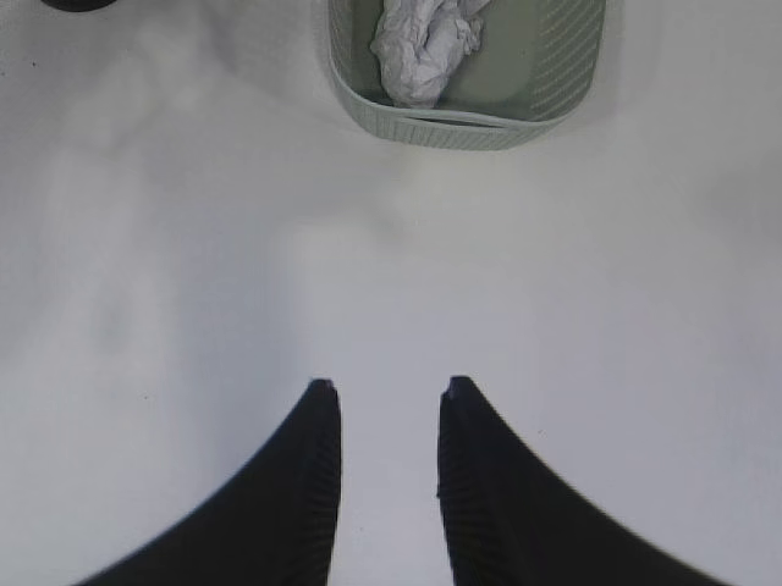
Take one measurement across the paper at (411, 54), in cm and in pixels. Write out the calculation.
Physical span: about 6.4 cm
Edges: (373, 54), (469, 54)
Span in the image = 469 - 373 = 96 px
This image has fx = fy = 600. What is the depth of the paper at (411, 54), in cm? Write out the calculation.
Depth = focal length * physical span / span in the image = 600 * 6.4 / 96 = 40.0 cm
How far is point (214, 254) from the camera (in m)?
0.397
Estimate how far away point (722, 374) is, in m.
0.412
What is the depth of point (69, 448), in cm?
37.8
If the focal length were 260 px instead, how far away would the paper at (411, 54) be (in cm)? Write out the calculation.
Depth = focal length * physical span / span in the image = 260 * 6.4 / 96 = 17.3 cm
